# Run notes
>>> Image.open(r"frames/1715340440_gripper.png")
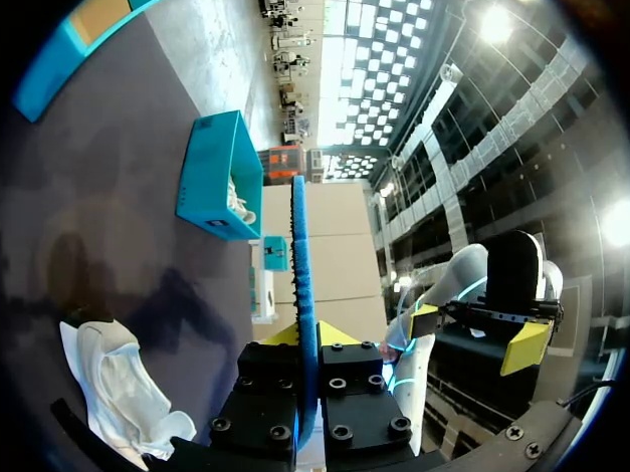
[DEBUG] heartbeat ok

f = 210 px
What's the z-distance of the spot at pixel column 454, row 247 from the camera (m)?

4.91 m.

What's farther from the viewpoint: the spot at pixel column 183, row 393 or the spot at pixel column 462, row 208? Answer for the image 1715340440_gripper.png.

The spot at pixel column 462, row 208.

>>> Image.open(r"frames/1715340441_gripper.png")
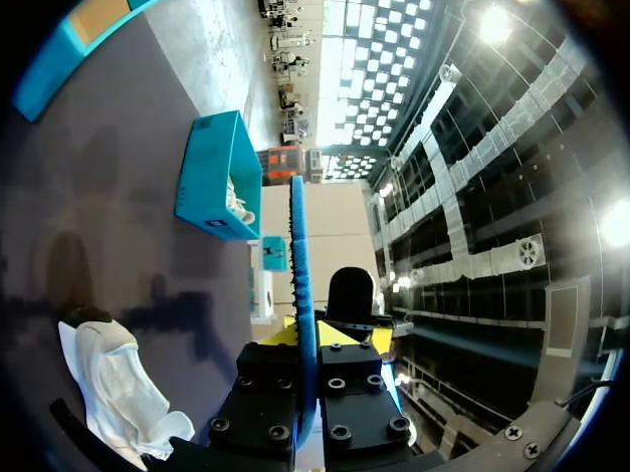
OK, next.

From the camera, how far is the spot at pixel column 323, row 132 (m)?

7.66 m.

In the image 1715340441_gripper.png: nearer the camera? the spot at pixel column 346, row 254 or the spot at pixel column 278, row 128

The spot at pixel column 346, row 254.

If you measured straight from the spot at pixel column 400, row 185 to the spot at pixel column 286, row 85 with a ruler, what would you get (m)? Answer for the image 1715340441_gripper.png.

5.69 m.

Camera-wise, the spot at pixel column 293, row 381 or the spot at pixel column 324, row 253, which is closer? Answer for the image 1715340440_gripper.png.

The spot at pixel column 293, row 381.

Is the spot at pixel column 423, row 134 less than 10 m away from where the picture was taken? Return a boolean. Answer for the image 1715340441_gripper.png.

True

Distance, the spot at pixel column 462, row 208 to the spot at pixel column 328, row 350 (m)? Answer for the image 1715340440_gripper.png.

6.11 m.

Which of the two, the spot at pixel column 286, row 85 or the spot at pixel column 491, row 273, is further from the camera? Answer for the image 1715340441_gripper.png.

The spot at pixel column 286, row 85.

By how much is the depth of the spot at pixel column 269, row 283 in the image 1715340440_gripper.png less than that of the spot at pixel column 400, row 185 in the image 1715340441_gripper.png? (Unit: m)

5.87 m.

